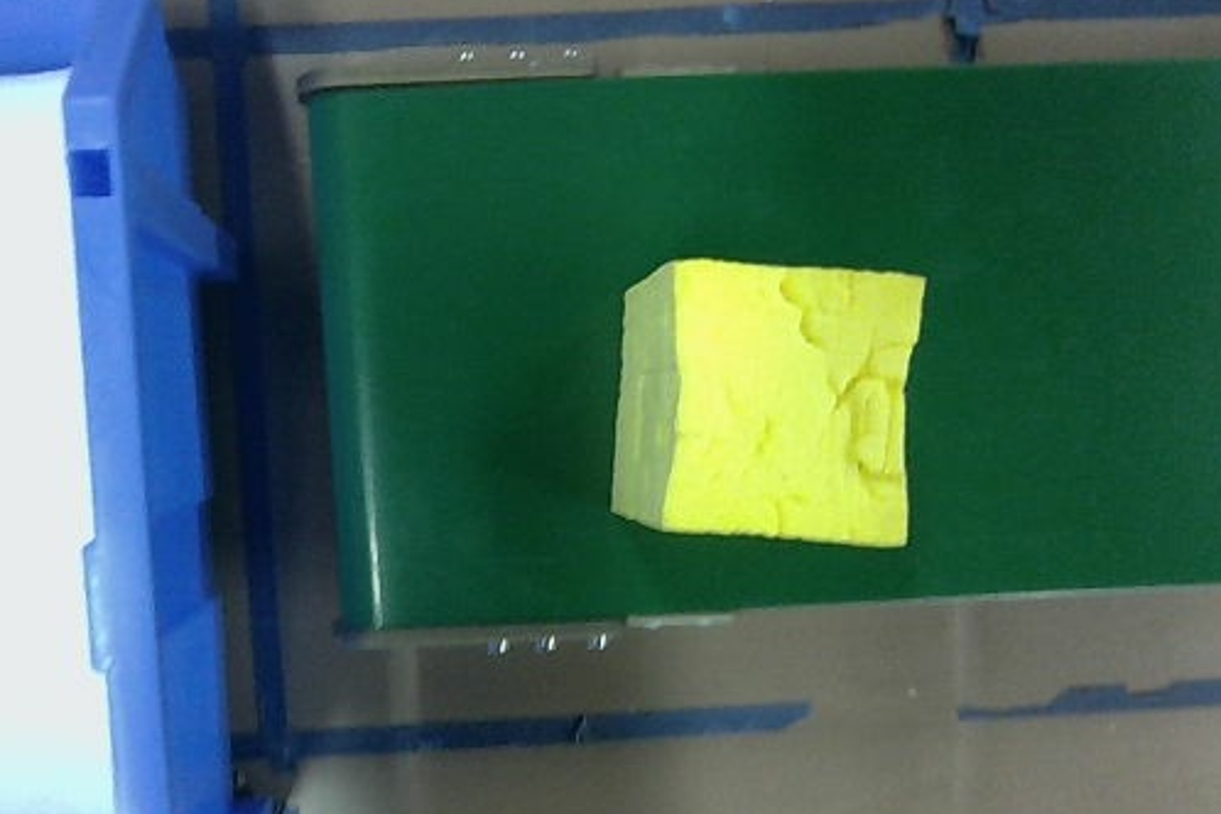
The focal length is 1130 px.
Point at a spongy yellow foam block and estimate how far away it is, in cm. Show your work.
Location: (761, 400)
Opposite edges: (621, 389), (902, 411)
Apparent size = √((902 - 621)² + (411 - 389)²) = 282 px
Physical size ≈ 7.0 cm
Distance = focal length · physical size / apparent size = 1130 · 7.0 / 282 = 28.0 cm
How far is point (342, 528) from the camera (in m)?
0.32
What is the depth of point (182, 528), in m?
0.30
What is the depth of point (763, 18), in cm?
36.9
